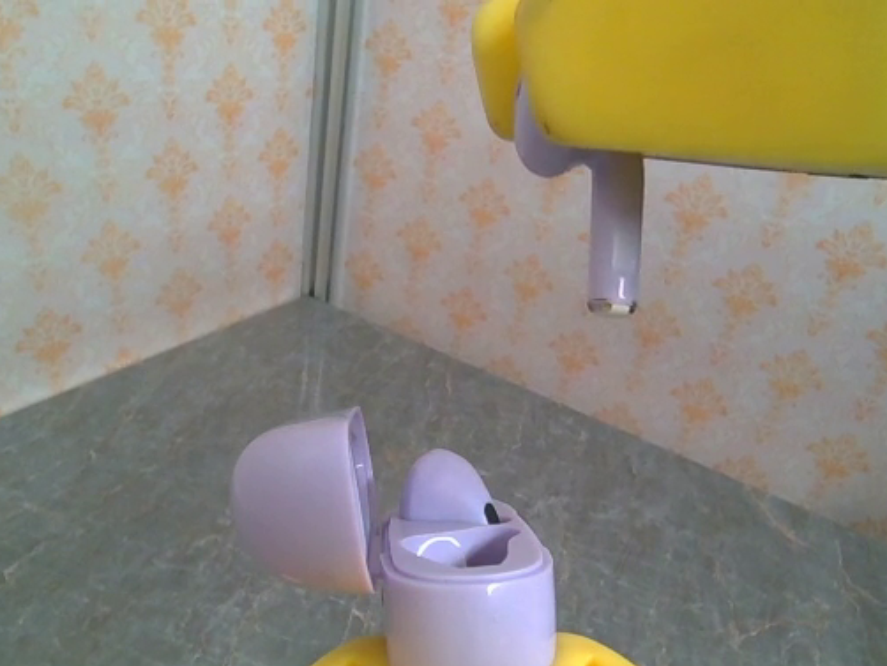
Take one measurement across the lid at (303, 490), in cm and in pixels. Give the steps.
True size ≈ 1.8 cm
Opposite edges: (303, 423), (303, 583)
Size in pixels = 583 − 423 = 160 px
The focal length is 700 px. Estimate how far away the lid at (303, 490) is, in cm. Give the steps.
Distance from the camera = focal length × true size / size in pixels = 700 × 1.8 / 160 = 7.9 cm
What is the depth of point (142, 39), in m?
0.563
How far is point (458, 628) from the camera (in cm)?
7.3
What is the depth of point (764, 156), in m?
0.067
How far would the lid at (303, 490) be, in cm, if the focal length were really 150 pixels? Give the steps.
Distance from the camera = focal length × true size / size in pixels = 150 × 1.8 / 160 = 1.7 cm
